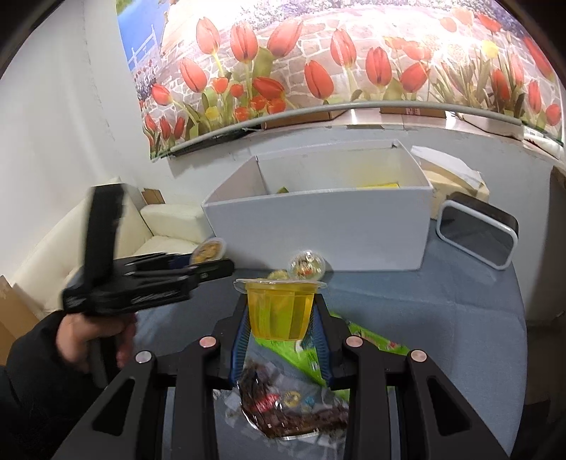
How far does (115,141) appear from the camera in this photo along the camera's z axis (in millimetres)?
961

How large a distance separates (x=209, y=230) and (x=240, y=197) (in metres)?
0.604

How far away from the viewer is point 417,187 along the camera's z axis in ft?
0.594

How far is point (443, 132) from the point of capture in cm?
33.4

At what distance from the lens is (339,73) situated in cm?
35.9

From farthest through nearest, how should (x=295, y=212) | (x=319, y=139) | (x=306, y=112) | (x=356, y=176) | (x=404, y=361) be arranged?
1. (x=319, y=139)
2. (x=306, y=112)
3. (x=356, y=176)
4. (x=295, y=212)
5. (x=404, y=361)

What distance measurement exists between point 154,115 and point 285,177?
24.18 inches

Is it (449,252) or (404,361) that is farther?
(449,252)

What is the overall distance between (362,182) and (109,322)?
0.439m

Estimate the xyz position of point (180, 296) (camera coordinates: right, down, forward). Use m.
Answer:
(-0.079, 0.042, 0.158)

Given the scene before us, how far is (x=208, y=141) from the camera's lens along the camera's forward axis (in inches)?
26.22

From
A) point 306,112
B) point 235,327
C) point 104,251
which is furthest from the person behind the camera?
point 306,112

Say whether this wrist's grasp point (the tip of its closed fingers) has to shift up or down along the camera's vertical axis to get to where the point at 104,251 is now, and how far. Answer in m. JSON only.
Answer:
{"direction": "up", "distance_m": 0.031}

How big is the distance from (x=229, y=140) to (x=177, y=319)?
572 mm

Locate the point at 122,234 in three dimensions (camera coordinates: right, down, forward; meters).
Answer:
(-0.901, -0.055, 1.017)

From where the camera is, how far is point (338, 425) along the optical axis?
12.7 cm

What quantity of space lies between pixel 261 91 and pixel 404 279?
526 millimetres

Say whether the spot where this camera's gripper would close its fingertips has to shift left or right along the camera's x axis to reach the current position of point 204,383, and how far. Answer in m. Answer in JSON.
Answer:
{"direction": "left", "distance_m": 0.024}

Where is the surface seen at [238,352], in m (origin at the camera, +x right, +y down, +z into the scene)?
(-0.016, 0.041, 0.075)

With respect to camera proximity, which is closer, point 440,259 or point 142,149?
point 440,259

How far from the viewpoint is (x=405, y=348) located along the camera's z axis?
17.1cm

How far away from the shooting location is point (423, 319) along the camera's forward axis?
192 millimetres

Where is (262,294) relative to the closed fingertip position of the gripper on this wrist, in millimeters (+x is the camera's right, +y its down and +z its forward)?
(-10, -10, -18)

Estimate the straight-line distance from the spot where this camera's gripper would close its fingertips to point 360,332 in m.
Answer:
0.114

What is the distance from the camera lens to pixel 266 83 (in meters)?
0.437

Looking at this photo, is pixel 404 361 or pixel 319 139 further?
pixel 319 139

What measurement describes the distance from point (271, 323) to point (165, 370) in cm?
6.4
